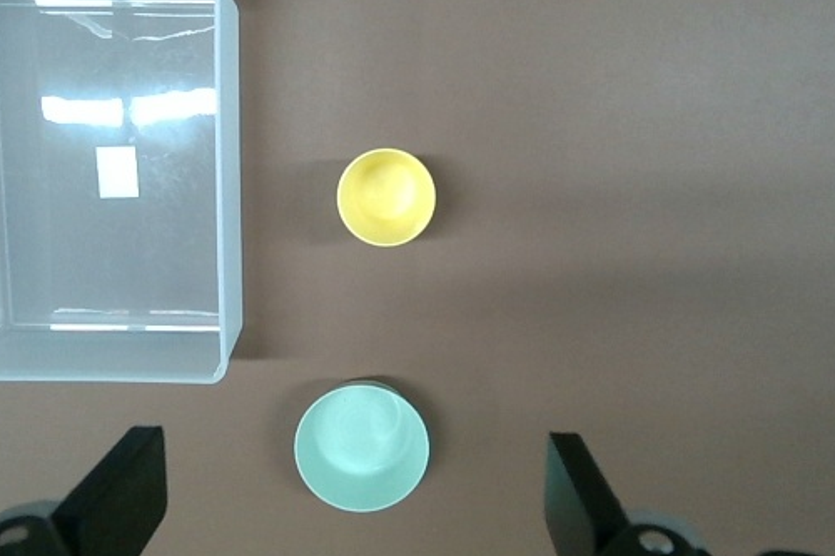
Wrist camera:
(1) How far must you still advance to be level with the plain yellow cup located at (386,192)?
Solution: 42.9cm.
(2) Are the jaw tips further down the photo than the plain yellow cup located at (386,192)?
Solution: Yes.
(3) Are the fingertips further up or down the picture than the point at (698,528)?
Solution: Up.
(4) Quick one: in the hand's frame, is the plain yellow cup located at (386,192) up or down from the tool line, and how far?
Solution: Up by 5.3cm.
